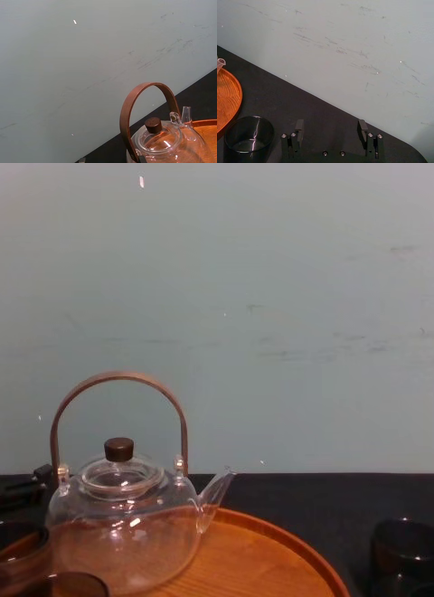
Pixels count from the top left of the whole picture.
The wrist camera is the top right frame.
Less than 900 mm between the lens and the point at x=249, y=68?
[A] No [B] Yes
B
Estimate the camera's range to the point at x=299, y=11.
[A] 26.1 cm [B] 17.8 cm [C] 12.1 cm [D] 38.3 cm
D
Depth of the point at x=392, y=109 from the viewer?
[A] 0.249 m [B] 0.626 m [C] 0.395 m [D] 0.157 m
C
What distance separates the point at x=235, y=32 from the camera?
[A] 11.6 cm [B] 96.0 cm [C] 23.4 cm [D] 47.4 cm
D
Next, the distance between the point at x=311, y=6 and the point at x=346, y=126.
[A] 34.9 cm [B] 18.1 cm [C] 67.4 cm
A
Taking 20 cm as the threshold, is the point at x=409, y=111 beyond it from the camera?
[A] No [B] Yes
B
